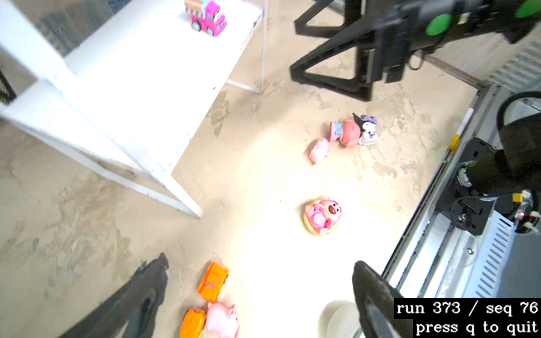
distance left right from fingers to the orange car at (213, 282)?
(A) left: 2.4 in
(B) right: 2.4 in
A
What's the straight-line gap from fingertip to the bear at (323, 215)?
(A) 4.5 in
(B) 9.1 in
B
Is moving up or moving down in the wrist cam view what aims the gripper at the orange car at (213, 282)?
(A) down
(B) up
A
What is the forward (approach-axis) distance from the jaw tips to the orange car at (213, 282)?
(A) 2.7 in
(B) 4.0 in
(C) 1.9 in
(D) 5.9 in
B
